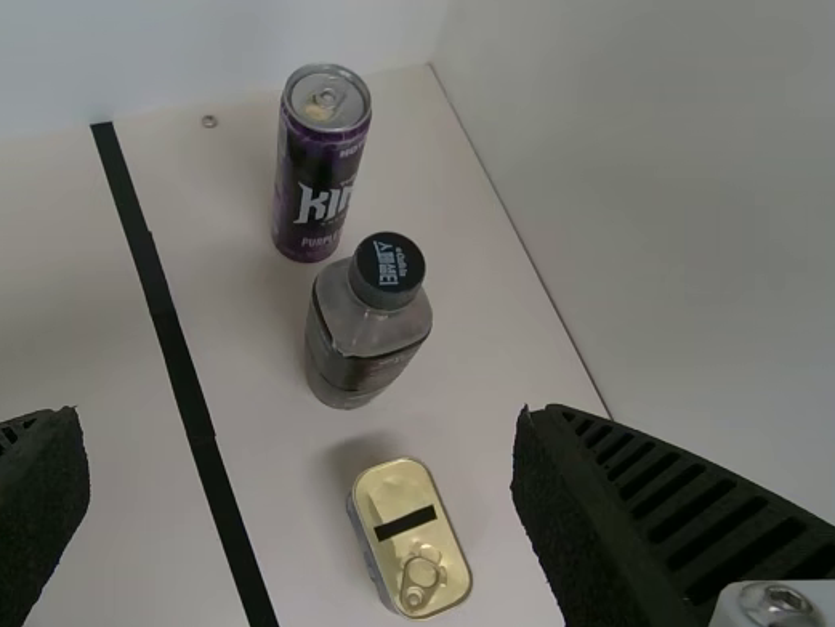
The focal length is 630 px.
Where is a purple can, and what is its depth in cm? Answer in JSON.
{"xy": [321, 161], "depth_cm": 39.8}
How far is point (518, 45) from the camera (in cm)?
48.8
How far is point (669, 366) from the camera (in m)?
0.439
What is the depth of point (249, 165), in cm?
54.1
